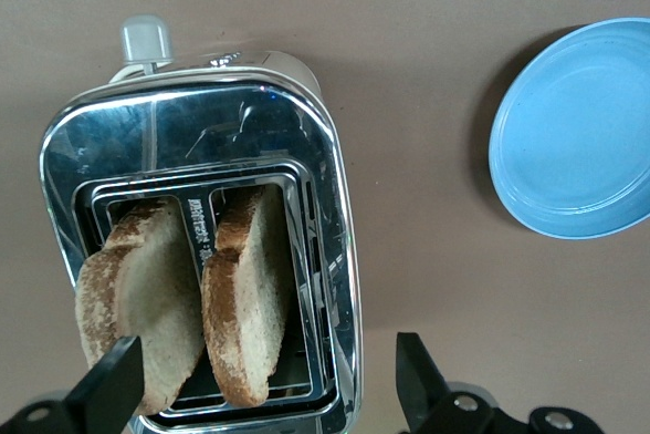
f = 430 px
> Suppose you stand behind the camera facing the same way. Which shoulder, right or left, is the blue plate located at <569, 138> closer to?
right
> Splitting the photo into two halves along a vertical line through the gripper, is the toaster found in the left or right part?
left
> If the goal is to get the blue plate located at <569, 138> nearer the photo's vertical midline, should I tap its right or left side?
right
